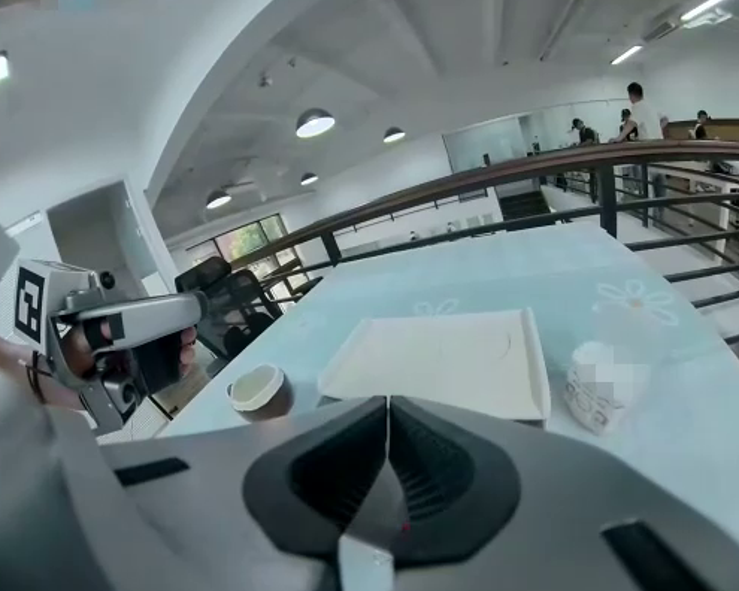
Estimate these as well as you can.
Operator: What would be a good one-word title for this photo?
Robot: Workspace
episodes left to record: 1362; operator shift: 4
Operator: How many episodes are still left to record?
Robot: There are 1362 episodes left to record.
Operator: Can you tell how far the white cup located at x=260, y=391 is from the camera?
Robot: around 0.32m
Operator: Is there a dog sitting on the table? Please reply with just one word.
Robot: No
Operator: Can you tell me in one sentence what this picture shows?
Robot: A gripper with dark jaws reaches over a table with a pale blue floral covering, where a shallow white box sits between two cup-like containers, with a railing and people in the background.
